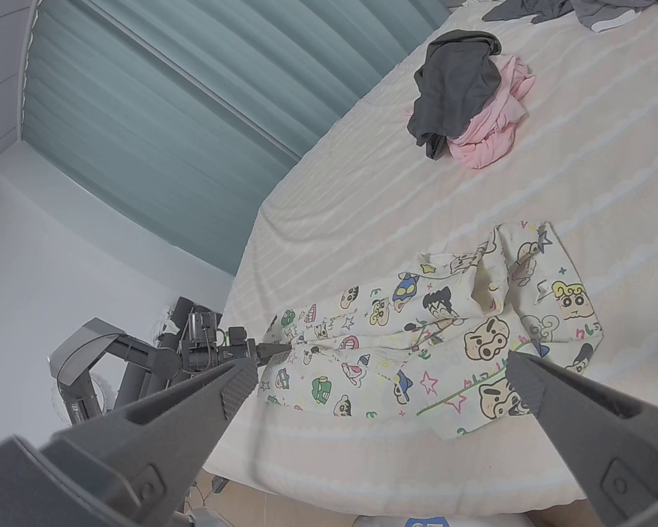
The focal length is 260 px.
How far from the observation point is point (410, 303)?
12.63 inches

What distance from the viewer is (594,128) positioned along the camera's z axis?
20.4 centimetres

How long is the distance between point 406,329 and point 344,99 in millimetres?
1542

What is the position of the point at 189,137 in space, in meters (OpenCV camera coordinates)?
(-1.031, -0.854, 1.682)

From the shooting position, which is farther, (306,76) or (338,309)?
(306,76)

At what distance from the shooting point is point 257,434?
0.545 metres

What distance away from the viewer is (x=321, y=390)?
16.57 inches

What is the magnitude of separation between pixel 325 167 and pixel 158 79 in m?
1.420

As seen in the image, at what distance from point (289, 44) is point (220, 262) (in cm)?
213.6

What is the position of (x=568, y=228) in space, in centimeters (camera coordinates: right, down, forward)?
(25.9, -3.1, 21.5)

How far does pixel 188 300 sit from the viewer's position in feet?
8.073

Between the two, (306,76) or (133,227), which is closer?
(306,76)

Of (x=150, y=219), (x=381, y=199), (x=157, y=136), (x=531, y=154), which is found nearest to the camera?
(x=531, y=154)

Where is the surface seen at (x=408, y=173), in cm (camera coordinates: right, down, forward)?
(16.6, -18.8, 51.8)

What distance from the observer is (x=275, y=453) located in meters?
0.468

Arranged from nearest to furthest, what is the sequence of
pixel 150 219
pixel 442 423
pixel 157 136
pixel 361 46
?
pixel 442 423 < pixel 361 46 < pixel 157 136 < pixel 150 219

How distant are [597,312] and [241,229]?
2.436m

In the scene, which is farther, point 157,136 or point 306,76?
point 157,136

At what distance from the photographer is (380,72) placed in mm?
1275

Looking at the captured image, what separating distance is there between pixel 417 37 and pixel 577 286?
158.2 centimetres

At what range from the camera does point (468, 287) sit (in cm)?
23.3

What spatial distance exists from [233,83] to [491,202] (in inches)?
66.76

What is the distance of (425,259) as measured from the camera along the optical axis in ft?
1.242
